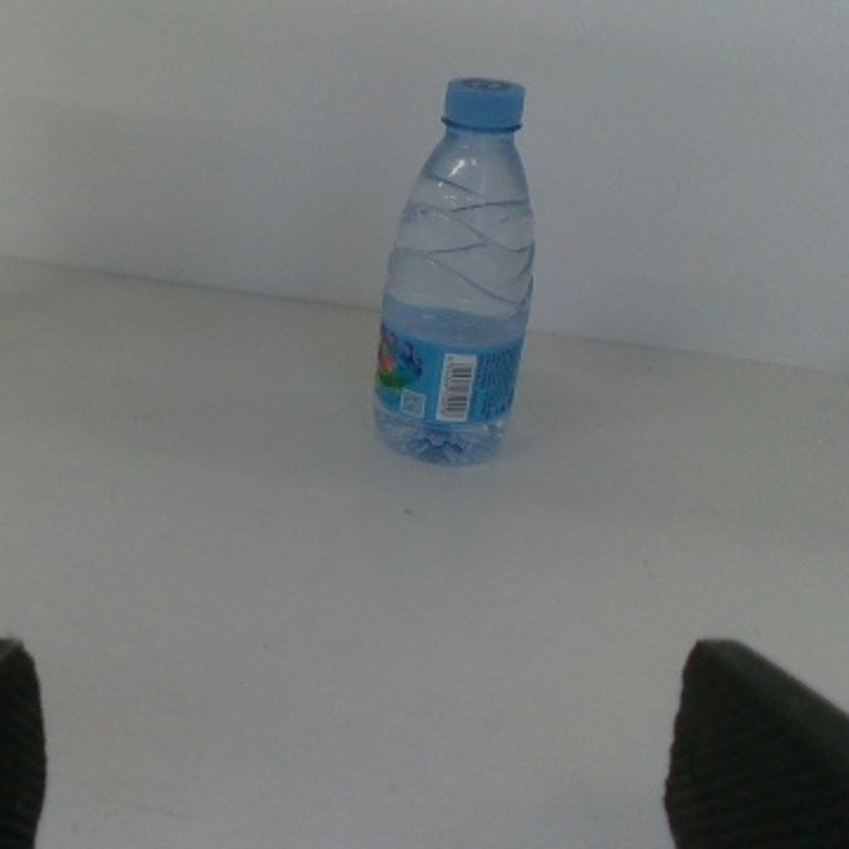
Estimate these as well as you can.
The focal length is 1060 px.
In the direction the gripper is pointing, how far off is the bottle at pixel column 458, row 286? The bottle at pixel column 458, row 286: 34.6 cm.
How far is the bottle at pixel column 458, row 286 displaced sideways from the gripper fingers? Something like 5.6 cm right.
